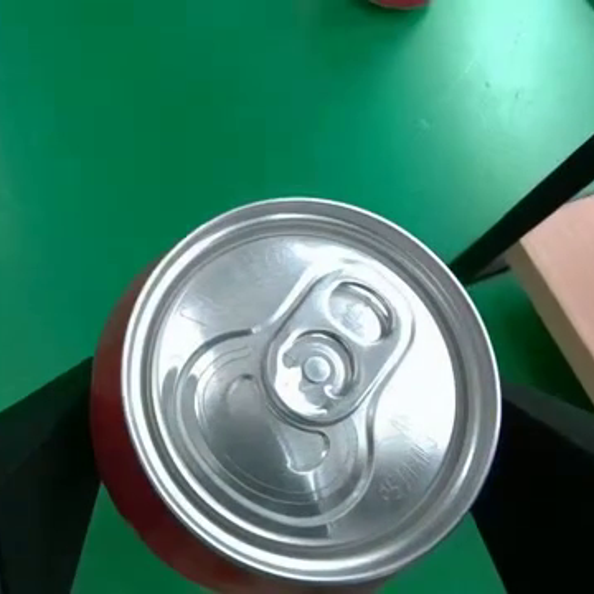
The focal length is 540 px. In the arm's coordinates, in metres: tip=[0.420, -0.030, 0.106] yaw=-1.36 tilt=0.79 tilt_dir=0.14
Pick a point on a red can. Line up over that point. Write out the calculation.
Red can: pixel (306, 380)
Spot straight below the gripper: (288, 383)
Error right in the picture ≈ -0.003 m
Error up in the picture ≈ -0.010 m
Picture right, in the arm's axes = (cos(yaw), sin(yaw)) = (cos(-1.36), sin(-1.36)) = (0.209, -0.978)
Picture up, in the arm's axes = (-sin(yaw), cos(yaw)) = (0.978, 0.209)
Move = error right × picture right + error up × picture up = -0.003 × (0.209, -0.978) + (-0.010) × (0.978, 0.209) = (-0.010, 0.001) m
Target = tip + move = (0.420, -0.030) + (-0.010, 0.001) = (0.410, -0.029) m
Length of the move = √((-0.010)² + 0.001²) = 0.010 m
Lined up before moving (within 0.02 m)? 0.010 < 0.02, so yes
